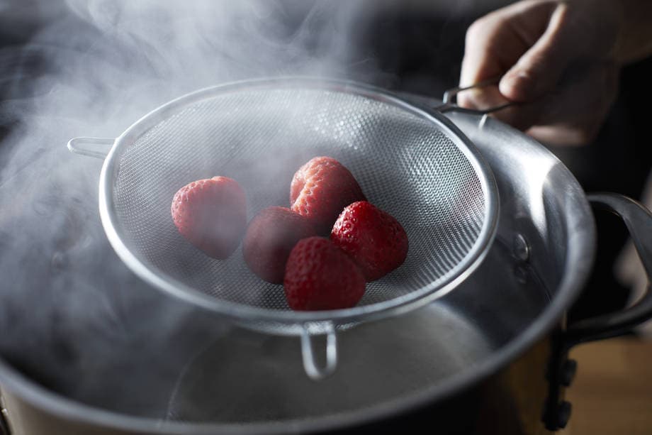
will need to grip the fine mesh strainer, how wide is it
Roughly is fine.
about 20 centimeters

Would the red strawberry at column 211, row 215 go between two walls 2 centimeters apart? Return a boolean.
false

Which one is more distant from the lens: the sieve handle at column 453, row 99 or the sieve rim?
the sieve handle

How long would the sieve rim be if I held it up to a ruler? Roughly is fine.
about 17 centimeters

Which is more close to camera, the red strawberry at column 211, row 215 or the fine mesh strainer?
the red strawberry

